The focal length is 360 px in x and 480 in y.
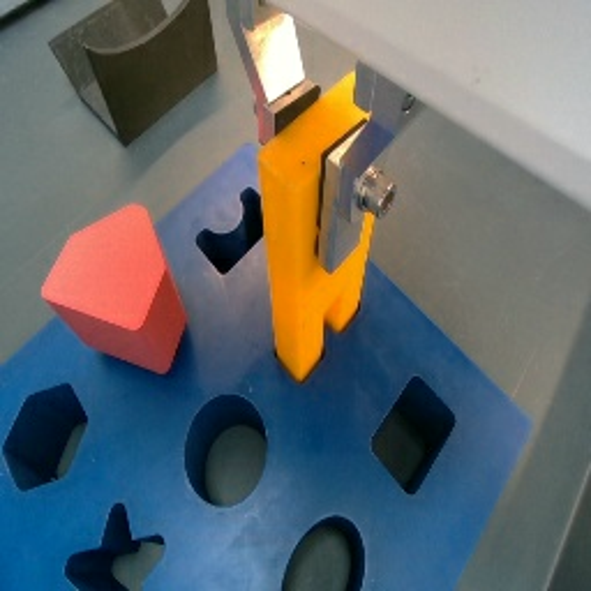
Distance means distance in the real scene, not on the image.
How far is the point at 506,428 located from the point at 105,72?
34.3 cm

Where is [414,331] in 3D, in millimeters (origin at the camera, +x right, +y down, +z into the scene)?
(74, 15, 214)

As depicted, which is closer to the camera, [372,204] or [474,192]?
[372,204]

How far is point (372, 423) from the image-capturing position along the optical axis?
194mm

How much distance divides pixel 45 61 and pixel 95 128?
0.358 ft

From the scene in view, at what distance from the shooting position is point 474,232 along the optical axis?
303mm

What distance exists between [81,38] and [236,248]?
257 millimetres

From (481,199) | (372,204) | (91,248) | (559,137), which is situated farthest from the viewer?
(481,199)

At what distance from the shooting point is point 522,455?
23.5cm

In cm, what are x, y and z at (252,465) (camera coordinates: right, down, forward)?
(-2.3, 8.0, 22.9)

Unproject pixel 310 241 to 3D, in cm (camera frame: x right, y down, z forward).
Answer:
(0.8, -1.7, 14.0)

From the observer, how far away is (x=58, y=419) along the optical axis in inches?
8.65

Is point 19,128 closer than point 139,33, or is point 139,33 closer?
point 19,128

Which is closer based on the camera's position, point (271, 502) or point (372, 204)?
point (372, 204)

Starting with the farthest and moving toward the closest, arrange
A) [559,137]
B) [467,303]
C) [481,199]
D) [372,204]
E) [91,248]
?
[481,199] > [467,303] > [91,248] > [372,204] > [559,137]

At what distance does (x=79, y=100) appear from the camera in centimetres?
36.4

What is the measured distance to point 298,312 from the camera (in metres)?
0.17

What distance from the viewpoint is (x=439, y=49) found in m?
0.06

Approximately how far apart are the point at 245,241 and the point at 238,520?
0.14m

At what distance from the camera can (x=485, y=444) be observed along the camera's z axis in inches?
7.44

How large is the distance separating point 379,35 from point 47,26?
0.49 meters

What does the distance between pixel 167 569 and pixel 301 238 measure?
0.430ft

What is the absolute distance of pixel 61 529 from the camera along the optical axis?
173mm
